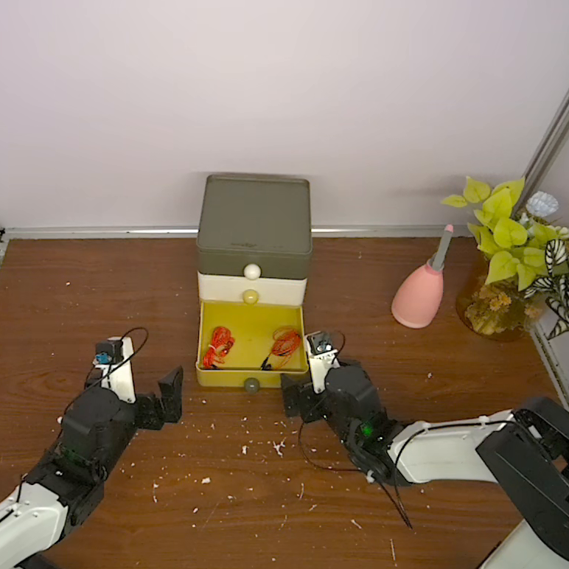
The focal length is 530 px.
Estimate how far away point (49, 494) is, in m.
0.614
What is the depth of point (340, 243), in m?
1.228
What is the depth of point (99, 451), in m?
0.665
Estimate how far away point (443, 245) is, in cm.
95.4
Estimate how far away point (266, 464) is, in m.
0.895
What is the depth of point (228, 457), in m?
0.902
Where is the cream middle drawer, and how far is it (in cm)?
(210, 287), 99.0 cm
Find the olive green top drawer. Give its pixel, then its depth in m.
(252, 261), 0.936 m
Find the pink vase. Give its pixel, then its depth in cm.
(418, 300), 102.4 cm
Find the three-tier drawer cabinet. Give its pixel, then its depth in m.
(254, 231), 0.946 m
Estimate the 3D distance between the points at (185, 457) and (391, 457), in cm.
36.7
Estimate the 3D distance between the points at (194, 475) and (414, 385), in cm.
43.9
